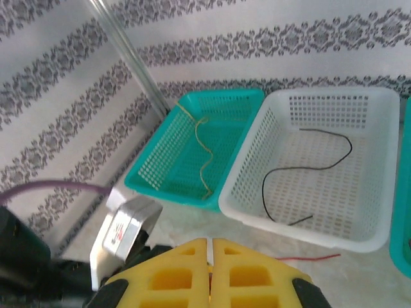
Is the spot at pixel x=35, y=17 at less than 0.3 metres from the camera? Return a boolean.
false
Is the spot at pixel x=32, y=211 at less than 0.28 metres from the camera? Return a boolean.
false
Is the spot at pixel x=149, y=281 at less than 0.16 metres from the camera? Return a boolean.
true
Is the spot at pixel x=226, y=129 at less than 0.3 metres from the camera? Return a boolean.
false
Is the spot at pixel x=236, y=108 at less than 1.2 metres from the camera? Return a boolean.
true
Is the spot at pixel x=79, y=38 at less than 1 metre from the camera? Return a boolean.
true
